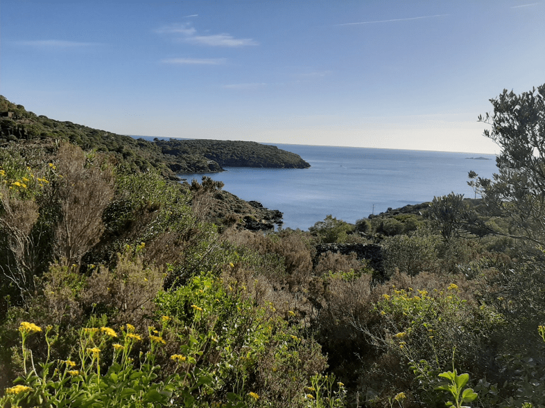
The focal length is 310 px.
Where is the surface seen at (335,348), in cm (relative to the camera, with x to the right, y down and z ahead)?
(102, 235, 504)

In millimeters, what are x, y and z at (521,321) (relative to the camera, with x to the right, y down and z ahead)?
(2670, 1255, 3332)

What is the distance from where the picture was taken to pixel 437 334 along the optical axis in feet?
12.1

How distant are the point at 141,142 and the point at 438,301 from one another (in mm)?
80437

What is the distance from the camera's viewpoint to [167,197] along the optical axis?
6.13m

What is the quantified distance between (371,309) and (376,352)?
3.40 ft

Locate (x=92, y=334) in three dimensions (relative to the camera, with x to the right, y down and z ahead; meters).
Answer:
(-1.12, 0.81, 1.93)

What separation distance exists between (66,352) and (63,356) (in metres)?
0.03

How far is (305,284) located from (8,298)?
21.0ft

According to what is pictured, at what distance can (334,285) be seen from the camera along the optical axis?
6.79 metres

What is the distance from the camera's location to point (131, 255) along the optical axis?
4.26m

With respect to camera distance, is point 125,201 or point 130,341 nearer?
point 130,341

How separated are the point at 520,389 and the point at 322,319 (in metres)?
3.51

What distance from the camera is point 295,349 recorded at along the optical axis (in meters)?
3.88

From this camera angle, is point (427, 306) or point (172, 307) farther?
point (427, 306)

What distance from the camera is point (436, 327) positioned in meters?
3.81

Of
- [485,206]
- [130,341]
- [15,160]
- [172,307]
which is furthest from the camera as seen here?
[15,160]

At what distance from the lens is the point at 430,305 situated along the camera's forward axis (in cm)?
439

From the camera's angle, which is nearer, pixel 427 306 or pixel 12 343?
pixel 12 343

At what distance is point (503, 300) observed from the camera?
12.8 ft

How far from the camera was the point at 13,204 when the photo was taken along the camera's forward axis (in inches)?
147

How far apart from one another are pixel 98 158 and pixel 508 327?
6.78 m

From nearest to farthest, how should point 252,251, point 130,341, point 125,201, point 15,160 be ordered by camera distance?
1. point 130,341
2. point 125,201
3. point 15,160
4. point 252,251
